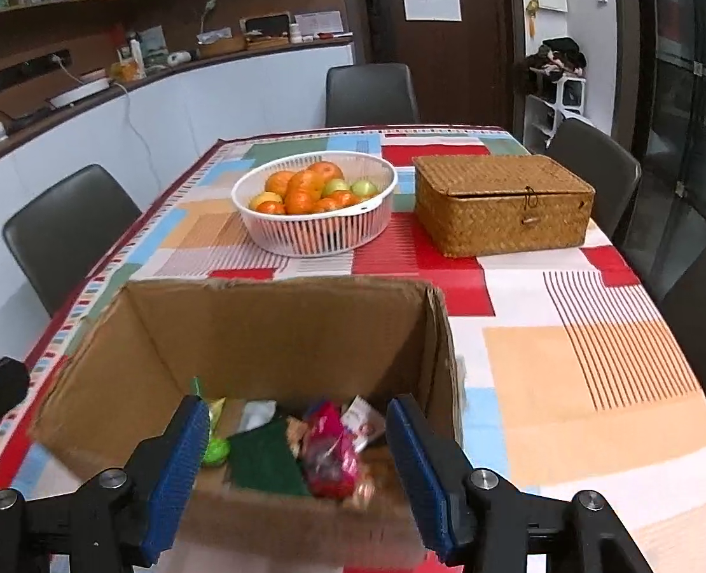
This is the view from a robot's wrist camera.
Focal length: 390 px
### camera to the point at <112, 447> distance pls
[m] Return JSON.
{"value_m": 0.229}

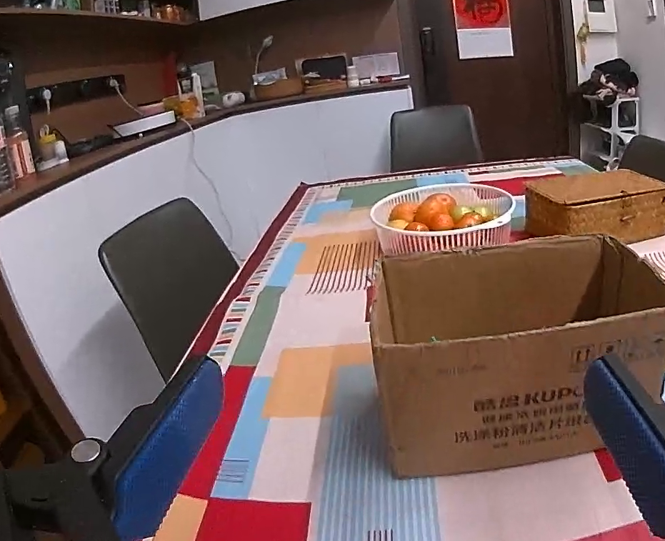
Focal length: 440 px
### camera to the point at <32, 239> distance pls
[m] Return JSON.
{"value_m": 0.839}

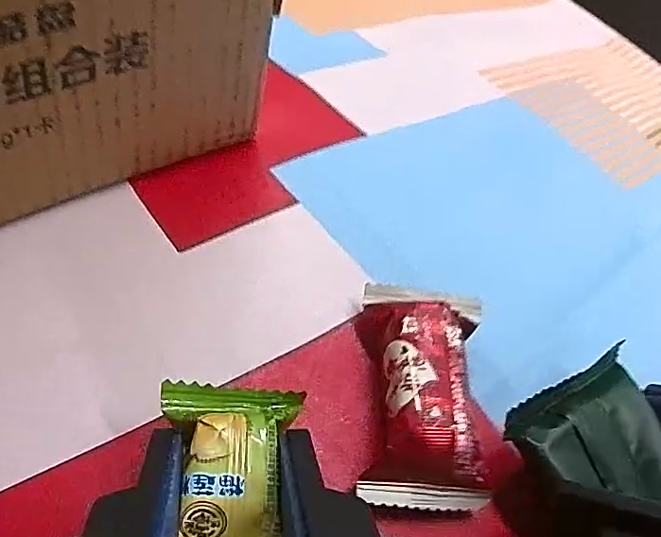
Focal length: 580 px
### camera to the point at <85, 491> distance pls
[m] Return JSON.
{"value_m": 0.124}

